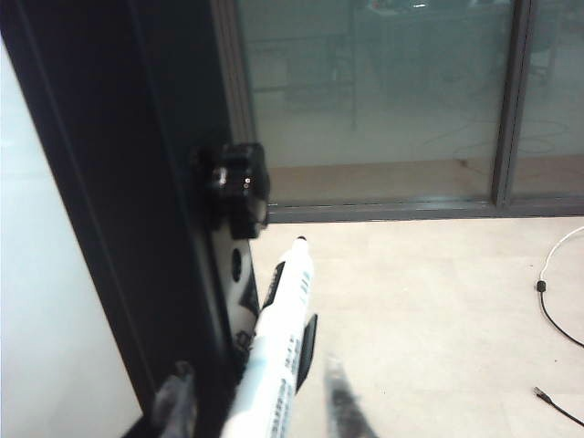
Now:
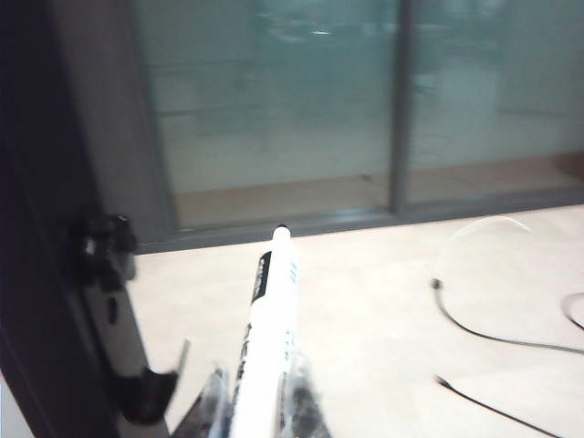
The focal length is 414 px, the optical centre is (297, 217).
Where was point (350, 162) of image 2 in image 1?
[447, 147]
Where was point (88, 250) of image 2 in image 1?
[222, 182]
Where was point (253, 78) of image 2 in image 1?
[348, 54]
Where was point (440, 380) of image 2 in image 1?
[538, 392]
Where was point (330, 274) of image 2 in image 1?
[417, 264]
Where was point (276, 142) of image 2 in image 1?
[367, 123]
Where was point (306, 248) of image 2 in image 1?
[391, 235]
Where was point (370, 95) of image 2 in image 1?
[477, 72]
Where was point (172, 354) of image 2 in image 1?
hidden
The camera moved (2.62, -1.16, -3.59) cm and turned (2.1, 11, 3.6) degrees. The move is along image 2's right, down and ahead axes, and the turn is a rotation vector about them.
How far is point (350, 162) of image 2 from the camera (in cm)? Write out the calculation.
In image 1: (447, 147)
Lens distortion: small
Corrected for the turn = (447, 147) rotated by (-2.1, -11, -3.6) degrees = (358, 159)
Parallax in x = 358 - 350 = 8 px, too small to triangulate
Estimated depth ≈ 186.6 cm
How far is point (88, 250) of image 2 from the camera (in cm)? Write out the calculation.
In image 1: (222, 182)
Lens distortion: small
Corrected for the turn = (222, 182) rotated by (-2.1, -11, -3.6) degrees = (134, 203)
Parallax in y = 203 - 250 = -47 px
Pixels from centre = 203 - 217 = -14 px
Depth = (focal length × move down - pixels from centre × move ahead) / parallax = (414 × (-1.16) - (-14) × (-3.59)) / (-47) = (-480.24 - 50.26) / (-47) = -530.5 / (-47) = 11.3 cm
